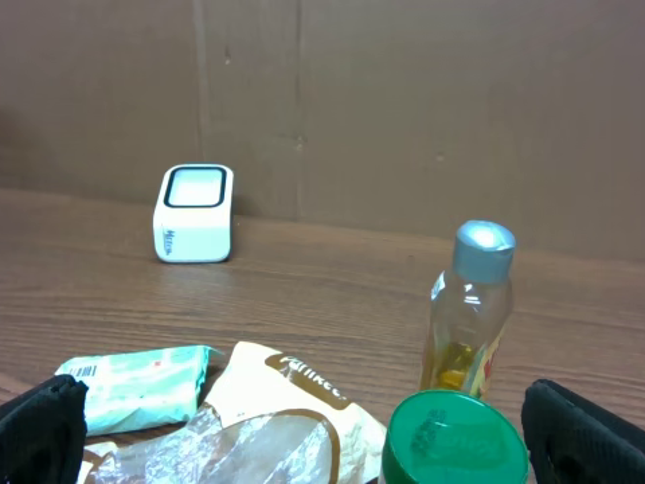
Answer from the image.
**Question:** Which way should I jog the tool to line it up with the teal packet, left or right?
**Answer:** Left

**Question:** The green-lidded jar at (454,442): nearer than 340 millimetres to the end effector's fingertips? Yes or no?
**Answer:** Yes

**Question:** Going 86 millimetres along the direction the fingers point: short of the teal packet still? Yes or no?
**Answer:** Yes

